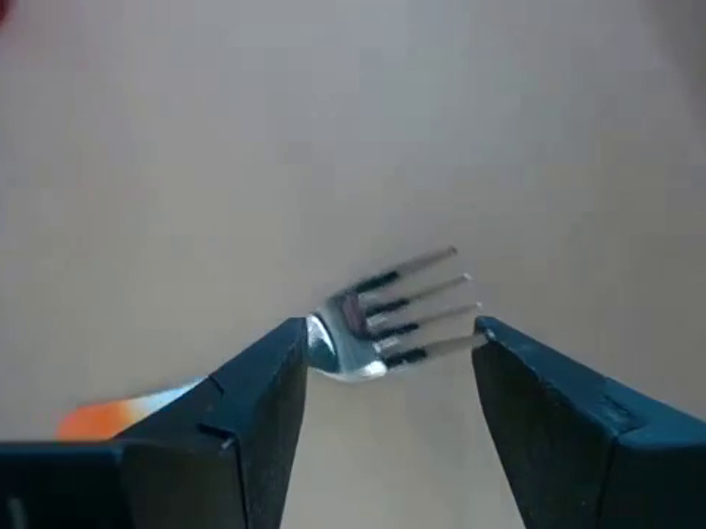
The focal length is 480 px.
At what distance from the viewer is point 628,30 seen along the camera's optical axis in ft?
0.333

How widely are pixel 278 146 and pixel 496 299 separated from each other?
0.266 ft

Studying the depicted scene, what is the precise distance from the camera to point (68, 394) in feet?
0.712

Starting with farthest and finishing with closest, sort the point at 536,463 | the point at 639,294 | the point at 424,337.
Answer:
the point at 424,337
the point at 639,294
the point at 536,463

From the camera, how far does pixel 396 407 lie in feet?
0.438

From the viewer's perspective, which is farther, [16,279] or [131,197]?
[16,279]

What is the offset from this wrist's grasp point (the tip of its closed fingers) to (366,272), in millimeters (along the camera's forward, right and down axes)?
(28, -8, -17)

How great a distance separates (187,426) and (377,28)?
0.114m

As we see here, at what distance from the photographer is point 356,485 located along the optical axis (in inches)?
5.57

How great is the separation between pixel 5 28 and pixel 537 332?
275mm

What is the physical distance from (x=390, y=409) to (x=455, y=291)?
0.127 feet

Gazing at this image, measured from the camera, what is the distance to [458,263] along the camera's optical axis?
12.3 cm

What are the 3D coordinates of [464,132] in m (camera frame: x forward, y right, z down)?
(0.121, 0.028, -0.033)

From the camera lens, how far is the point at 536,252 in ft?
0.371

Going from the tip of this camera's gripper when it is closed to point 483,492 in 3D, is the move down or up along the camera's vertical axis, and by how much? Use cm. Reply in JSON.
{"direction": "down", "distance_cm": 4.0}

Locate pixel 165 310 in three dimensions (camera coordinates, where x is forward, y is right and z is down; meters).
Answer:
(0.181, -0.070, 0.017)

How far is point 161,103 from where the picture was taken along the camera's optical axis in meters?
0.178

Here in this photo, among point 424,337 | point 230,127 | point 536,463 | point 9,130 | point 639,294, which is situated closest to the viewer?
point 536,463

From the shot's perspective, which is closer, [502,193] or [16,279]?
[502,193]

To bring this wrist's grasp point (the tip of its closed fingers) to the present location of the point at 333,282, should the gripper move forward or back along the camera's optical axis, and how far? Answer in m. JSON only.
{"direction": "forward", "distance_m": 0.034}

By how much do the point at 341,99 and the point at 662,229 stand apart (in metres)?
0.088

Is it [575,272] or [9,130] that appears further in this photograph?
[9,130]

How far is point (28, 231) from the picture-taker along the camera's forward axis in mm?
230

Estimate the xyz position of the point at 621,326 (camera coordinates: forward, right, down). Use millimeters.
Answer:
(105, 59, 14)

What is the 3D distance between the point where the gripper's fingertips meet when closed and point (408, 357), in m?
0.024

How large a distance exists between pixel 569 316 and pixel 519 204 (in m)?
0.029

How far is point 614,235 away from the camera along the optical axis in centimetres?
10.5
